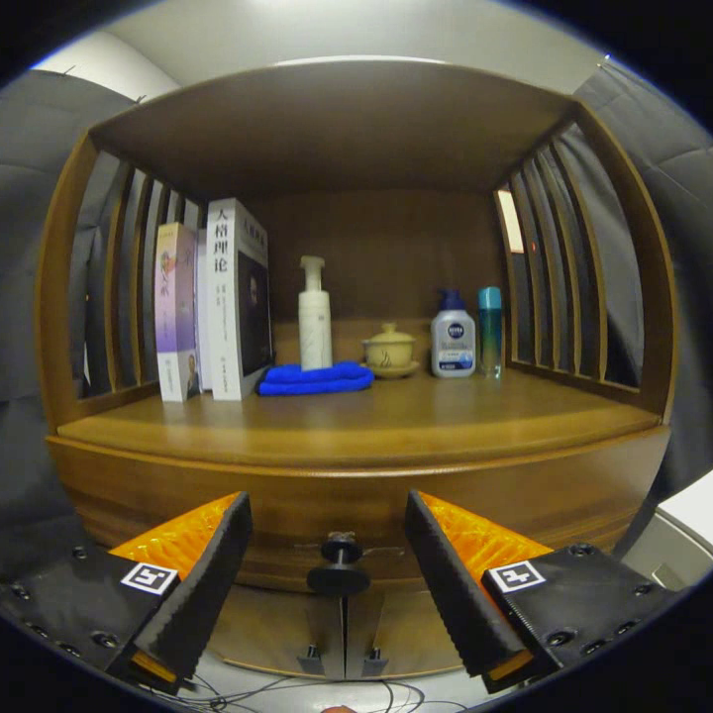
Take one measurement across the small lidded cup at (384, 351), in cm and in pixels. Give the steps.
Real size ≈ 7.2 cm
Opposite edges: (364, 353), (416, 348)
Apparent size = √((416 - 364)² + (353 - 348)²) = 52 px
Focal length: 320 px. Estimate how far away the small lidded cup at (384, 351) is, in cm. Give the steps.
Distance from the camera = focal length × real size / apparent size = 320 × 7.2 / 52 = 44.3 cm
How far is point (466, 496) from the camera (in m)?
0.174
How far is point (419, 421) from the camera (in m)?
0.249
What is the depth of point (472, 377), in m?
0.419
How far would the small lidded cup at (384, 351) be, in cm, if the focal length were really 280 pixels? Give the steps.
Distance from the camera = focal length × real size / apparent size = 280 × 7.2 / 52 = 38.8 cm
